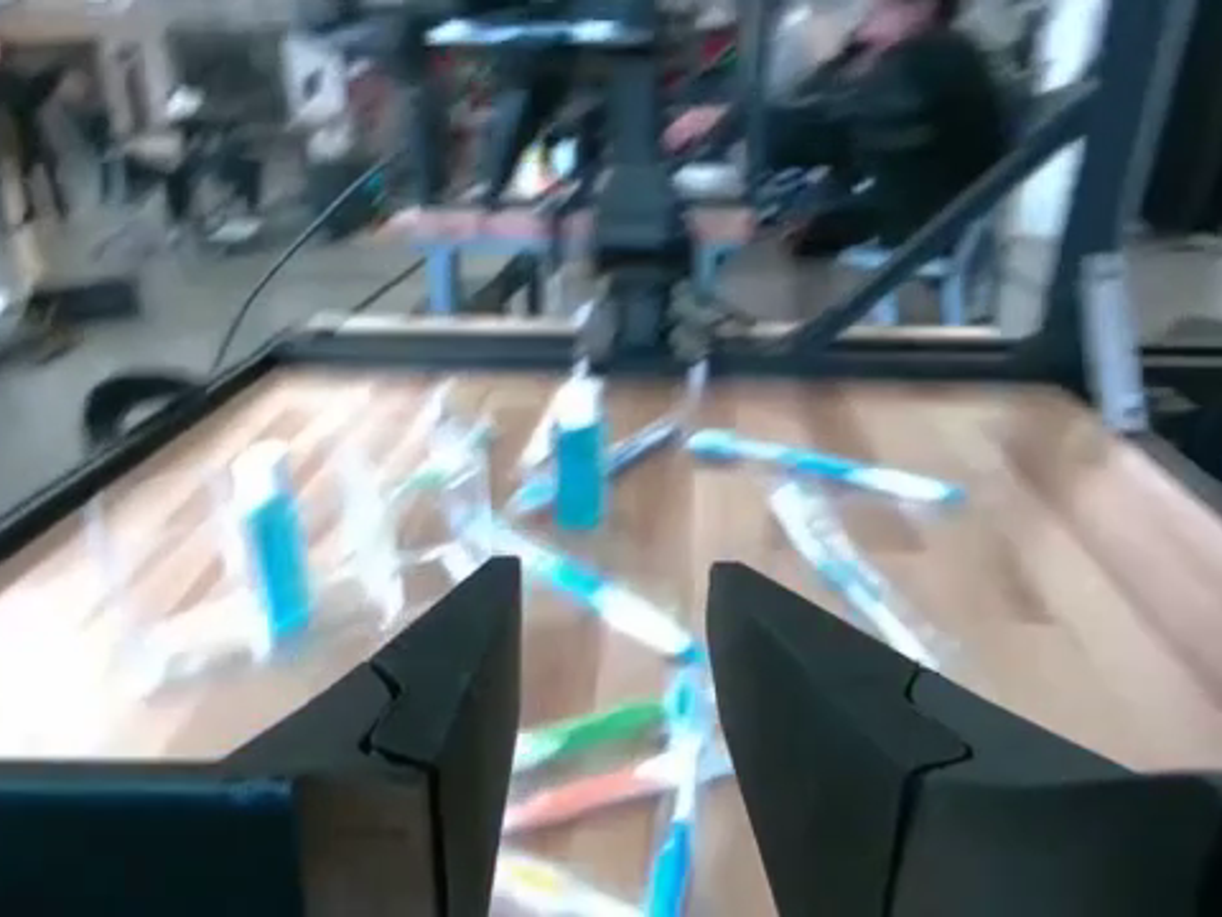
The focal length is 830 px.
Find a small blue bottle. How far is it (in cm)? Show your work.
Location: (263, 492)
Endpoints: (254, 446), (293, 633)
Apparent span = √((293 − 254)² + (633 − 446)²) = 191 px
True span ≈ 9.8 cm
Distance = focal length × true span / apparent span = 830 × 9.8 / 191 = 42.6 cm
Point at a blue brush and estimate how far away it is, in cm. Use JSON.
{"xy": [716, 444], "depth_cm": 60.4}
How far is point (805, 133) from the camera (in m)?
1.723
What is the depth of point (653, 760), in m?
0.327
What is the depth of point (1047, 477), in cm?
55.0
